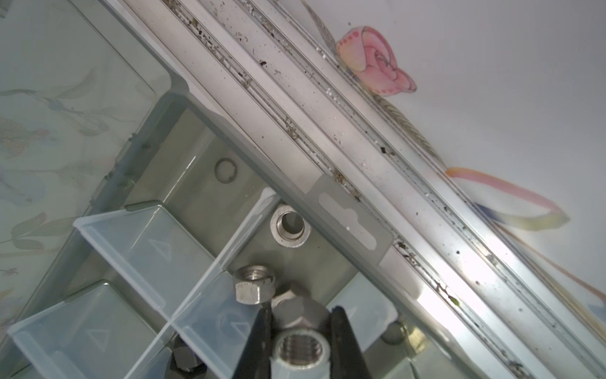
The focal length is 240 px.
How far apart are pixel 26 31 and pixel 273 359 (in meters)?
0.259

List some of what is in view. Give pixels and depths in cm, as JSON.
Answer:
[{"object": "collared nut", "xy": [291, 228], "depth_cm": 15.1}, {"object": "divider", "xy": [201, 290], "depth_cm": 11.2}, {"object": "domed nut", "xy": [300, 308], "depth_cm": 8.7}, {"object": "hex nut", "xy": [254, 283], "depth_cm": 13.5}, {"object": "threaded silver nut", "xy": [300, 348], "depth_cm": 9.2}]

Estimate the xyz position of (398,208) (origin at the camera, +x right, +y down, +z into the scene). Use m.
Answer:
(0.075, 0.014, 0.190)

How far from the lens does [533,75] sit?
0.217ft

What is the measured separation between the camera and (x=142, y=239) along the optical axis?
0.128 m

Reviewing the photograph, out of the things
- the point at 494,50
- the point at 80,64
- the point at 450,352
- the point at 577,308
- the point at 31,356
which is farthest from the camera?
the point at 577,308

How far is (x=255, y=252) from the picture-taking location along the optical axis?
0.517 ft

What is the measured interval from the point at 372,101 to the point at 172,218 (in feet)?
0.550

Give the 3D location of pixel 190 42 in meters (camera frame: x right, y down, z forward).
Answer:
(-0.084, -0.103, 0.175)

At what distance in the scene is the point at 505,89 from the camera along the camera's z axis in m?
0.077

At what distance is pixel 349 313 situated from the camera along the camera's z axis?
0.400ft

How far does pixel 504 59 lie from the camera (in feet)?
0.228

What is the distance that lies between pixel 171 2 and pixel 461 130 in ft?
0.703

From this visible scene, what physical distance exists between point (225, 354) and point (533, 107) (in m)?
0.148

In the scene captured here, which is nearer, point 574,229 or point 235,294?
point 574,229

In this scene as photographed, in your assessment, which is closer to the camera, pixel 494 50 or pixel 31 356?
pixel 494 50

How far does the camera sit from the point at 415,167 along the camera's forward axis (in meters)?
0.191

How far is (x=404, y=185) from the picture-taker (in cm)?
19.1
